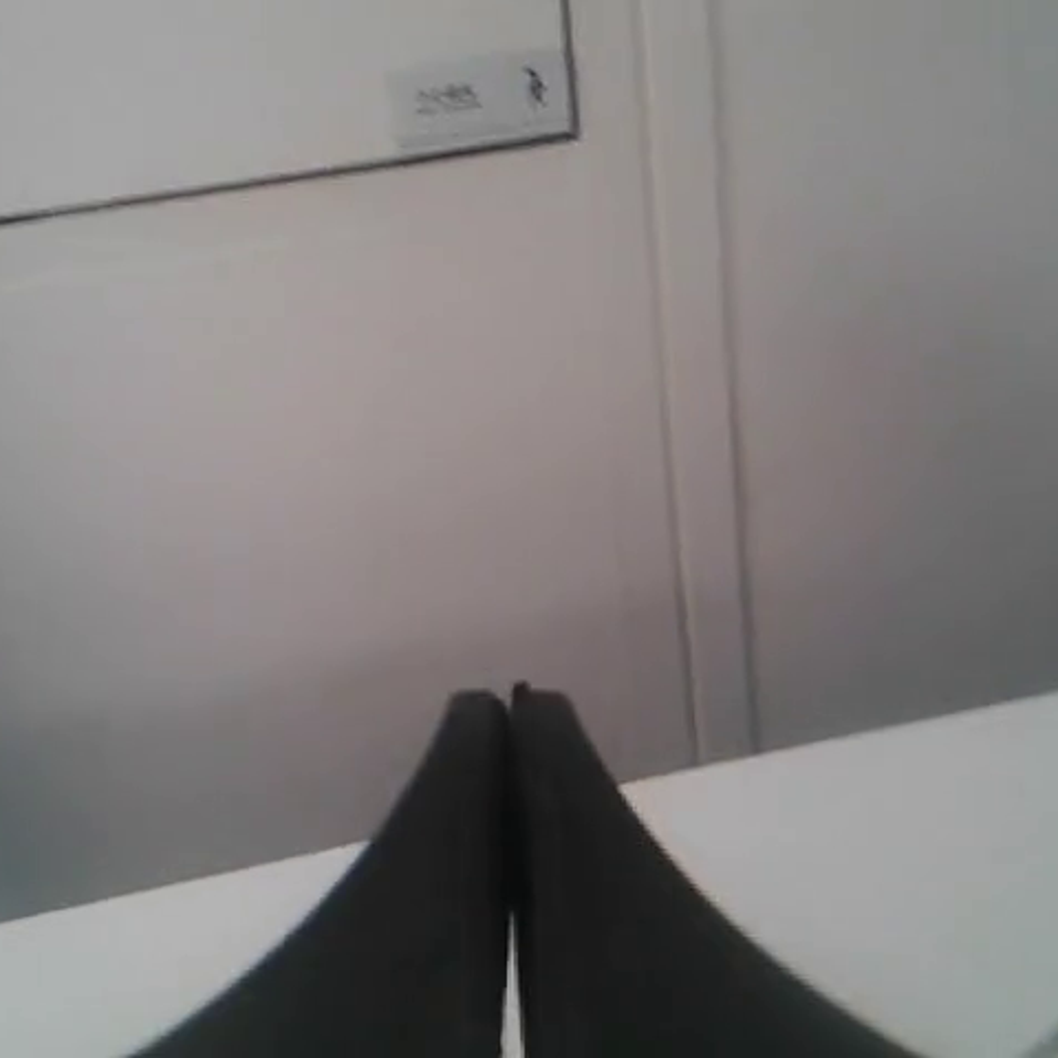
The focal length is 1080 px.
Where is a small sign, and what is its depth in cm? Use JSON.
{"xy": [488, 100], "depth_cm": 90.4}
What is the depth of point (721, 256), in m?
0.963
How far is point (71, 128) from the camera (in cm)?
86.9
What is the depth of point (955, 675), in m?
1.156
